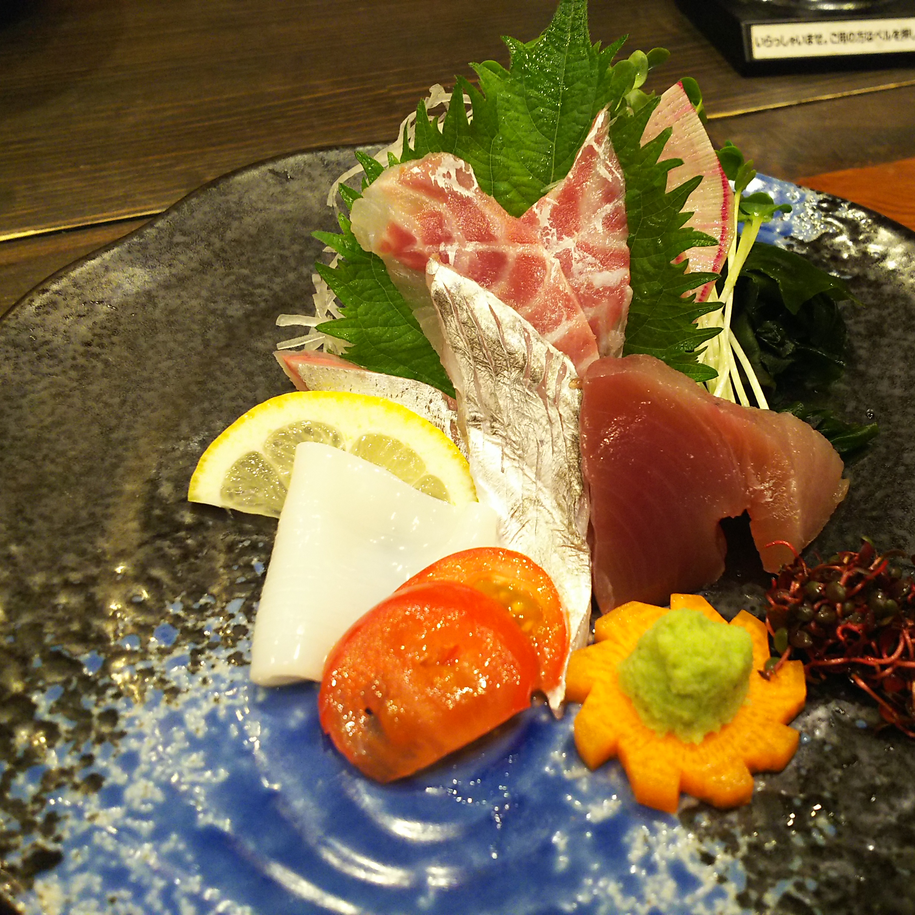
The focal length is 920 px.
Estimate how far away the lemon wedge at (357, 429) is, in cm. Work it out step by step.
Edge pixels: (190, 483), (468, 463)
True size ~ 5.2 cm
Size in pixels = sqrt((468 - 190)**2 + (483 - 463)**2) = 279 px
Distance = focal length * true size / size in pixels = 920 * 5.2 / 279 = 17.1 cm
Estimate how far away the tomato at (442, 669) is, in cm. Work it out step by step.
Edge pixels: (323, 729), (510, 616)
True size ~ 3.4 cm
Size in pixels = sqrt((510 - 323)**2 + (729 - 616)**2) = 218 px
Distance = focal length * true size / size in pixels = 920 * 3.4 / 218 = 14.3 cm
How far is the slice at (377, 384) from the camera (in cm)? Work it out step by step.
Edge pixels: (274, 352), (456, 422)
True size ~ 3.9 cm
Size in pixels = sqrt((456 - 274)**2 + (422 - 352)**2) = 195 px
Distance = focal length * true size / size in pixels = 920 * 3.9 / 195 = 18.4 cm
